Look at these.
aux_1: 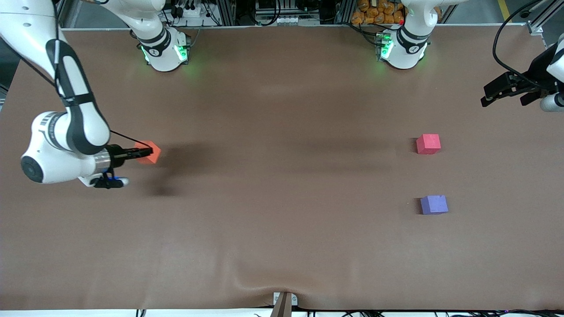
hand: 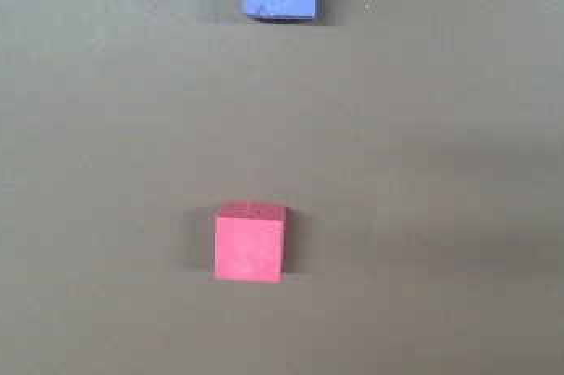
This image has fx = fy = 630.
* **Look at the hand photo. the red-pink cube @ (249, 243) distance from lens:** 57.1cm
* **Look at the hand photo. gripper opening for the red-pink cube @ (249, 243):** 6.3cm
